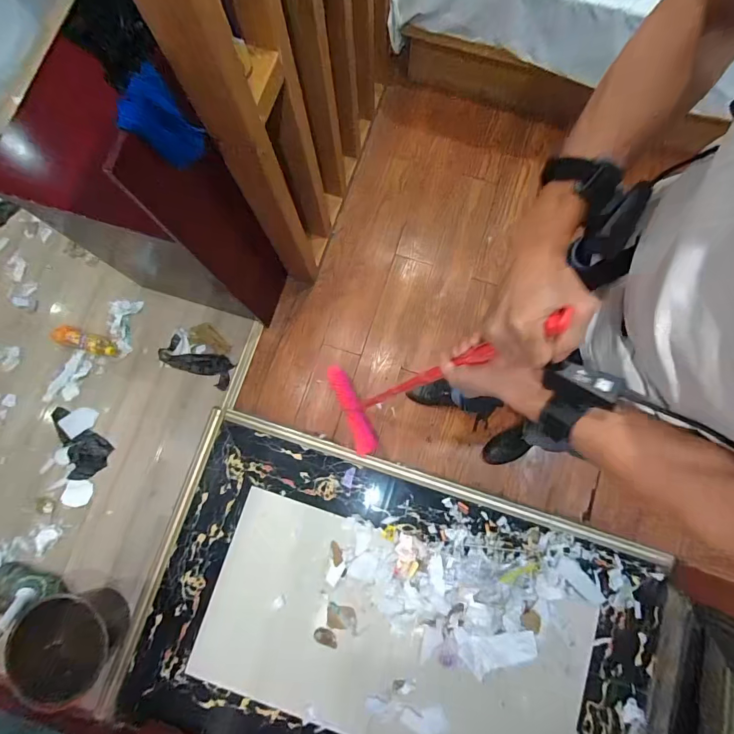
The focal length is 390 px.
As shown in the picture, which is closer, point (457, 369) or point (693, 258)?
point (693, 258)

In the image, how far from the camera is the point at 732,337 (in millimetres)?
260

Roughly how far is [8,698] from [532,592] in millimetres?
1544

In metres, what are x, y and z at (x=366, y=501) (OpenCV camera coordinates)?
(-0.001, 0.454, 1.319)

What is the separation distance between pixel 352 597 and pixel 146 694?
26.90 inches

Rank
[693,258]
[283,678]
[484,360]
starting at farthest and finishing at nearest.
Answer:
1. [283,678]
2. [484,360]
3. [693,258]

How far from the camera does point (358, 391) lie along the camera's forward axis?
1340 mm

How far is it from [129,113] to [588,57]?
139.4 centimetres

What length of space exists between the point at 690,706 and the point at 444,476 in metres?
0.984

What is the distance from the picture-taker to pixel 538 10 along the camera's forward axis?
3.777ft

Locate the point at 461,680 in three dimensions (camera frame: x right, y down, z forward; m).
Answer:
(0.287, 0.950, 1.185)

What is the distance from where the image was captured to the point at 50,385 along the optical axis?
1.367m

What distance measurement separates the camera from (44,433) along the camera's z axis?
1373 mm

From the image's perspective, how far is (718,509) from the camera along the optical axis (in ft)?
1.004

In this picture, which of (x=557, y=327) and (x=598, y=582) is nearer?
(x=557, y=327)

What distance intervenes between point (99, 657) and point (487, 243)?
1877mm

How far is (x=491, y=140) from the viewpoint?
1481mm

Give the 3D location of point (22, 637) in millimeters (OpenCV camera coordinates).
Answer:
(-985, 774, 1118)

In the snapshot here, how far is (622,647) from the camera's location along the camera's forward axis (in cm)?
120.4

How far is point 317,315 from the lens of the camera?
55.01 inches

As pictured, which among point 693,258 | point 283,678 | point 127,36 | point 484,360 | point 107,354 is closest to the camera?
point 693,258

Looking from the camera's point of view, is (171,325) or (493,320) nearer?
(493,320)

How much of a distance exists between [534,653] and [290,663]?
751mm
